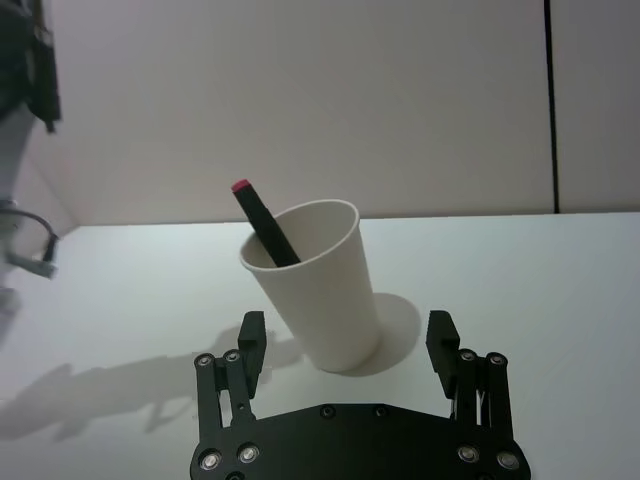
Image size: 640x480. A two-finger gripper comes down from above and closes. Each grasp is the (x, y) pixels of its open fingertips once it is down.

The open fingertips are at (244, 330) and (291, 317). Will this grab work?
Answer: No

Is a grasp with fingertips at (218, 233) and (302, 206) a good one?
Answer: Yes

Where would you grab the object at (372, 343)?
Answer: [[230, 241], [289, 201]]

